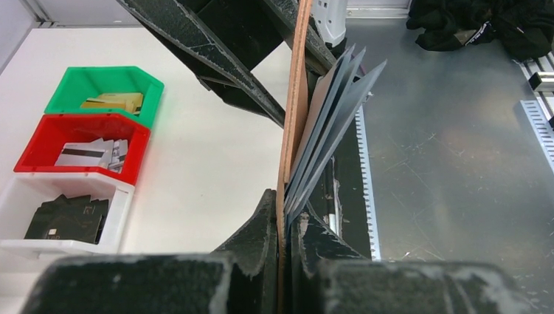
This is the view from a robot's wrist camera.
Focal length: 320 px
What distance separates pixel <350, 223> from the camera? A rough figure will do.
53 cm

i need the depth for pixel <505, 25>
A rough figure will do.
70 cm

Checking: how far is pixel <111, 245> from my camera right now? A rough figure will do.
50 cm

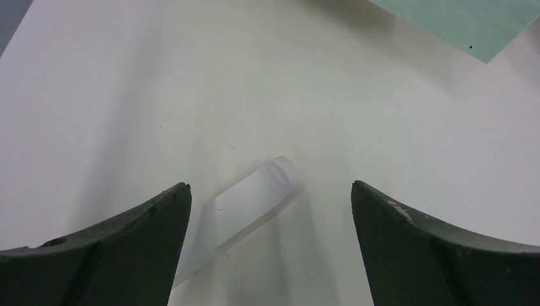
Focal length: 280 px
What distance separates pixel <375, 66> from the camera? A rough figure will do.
27 cm

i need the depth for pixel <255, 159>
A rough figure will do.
22 cm

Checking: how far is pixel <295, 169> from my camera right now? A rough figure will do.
19 cm

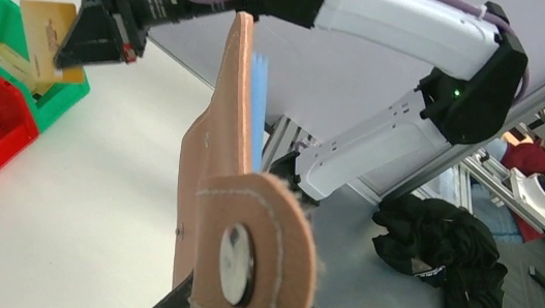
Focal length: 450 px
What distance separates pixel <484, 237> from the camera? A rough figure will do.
95 cm

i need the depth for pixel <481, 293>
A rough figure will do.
93 cm

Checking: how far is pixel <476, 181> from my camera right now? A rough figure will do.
142 cm

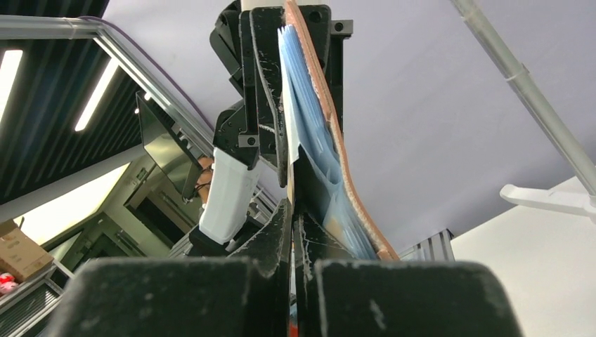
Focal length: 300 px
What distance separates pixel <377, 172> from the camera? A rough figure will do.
69 cm

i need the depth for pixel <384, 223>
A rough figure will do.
74 cm

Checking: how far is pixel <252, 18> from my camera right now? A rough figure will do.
19 cm

